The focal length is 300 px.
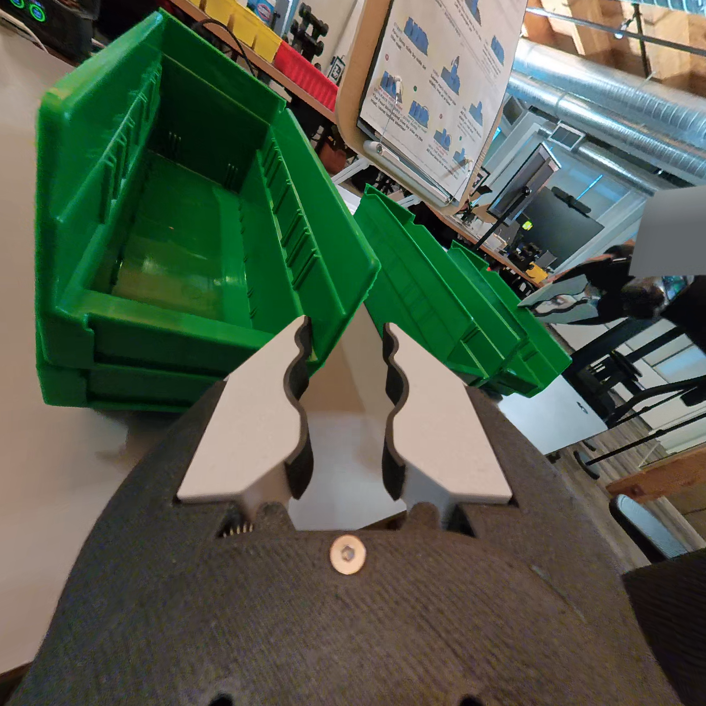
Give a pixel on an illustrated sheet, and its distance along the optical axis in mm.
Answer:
(439,95), 479 mm

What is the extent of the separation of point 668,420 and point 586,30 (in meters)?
5.817

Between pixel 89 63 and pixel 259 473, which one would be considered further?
pixel 89 63

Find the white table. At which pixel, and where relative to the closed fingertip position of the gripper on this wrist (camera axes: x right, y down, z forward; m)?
(57,496), offset (-0.119, 0.072, -0.033)

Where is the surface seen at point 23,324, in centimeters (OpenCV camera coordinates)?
(-16.9, -1.4, 15.2)

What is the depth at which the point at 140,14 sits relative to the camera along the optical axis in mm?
1224

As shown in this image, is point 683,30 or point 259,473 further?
point 683,30

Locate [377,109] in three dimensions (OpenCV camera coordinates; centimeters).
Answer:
(3.6, -35.5, 43.1)

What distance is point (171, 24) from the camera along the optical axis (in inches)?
9.24

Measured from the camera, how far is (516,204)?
4.745 feet

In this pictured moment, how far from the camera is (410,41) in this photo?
1.380 ft

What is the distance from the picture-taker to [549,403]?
1.932ft

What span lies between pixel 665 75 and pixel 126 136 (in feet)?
21.237

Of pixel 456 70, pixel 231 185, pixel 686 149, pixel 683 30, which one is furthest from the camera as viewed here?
pixel 686 149

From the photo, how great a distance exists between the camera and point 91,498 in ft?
0.408

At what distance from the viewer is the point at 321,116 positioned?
166.0 cm

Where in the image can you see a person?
[619,282]

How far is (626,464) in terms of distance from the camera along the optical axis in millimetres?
3198

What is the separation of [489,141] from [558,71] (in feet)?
20.597

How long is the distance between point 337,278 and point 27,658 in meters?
0.174
